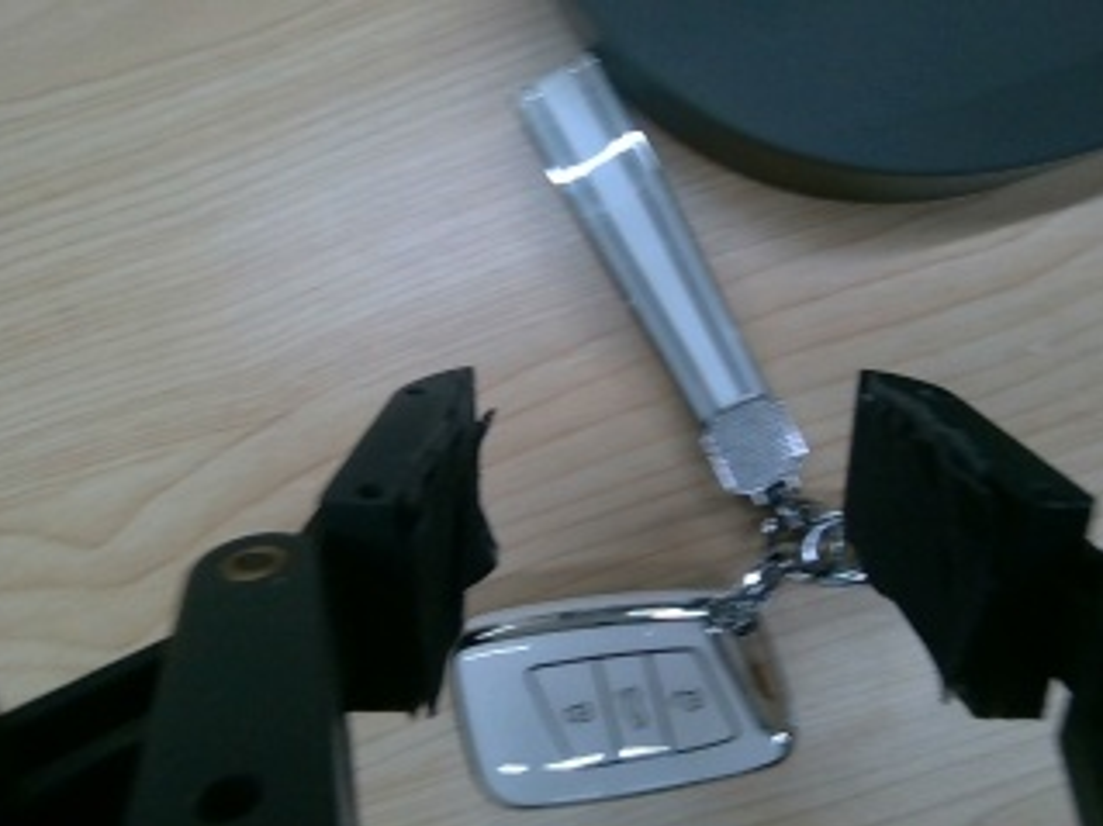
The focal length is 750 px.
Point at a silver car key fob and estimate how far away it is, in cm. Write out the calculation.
Location: (620, 699)
Edge pixels: (462, 718), (773, 670)
Apparent size = sqrt((773 - 462)^2 + (718 - 670)^2) = 315 px
Real size ≈ 6.4 cm
Depth = focal length * real size / apparent size = 750 * 6.4 / 315 = 15.2 cm
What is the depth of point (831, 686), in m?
0.16
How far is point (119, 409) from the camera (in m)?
0.17
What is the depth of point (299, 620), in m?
0.06
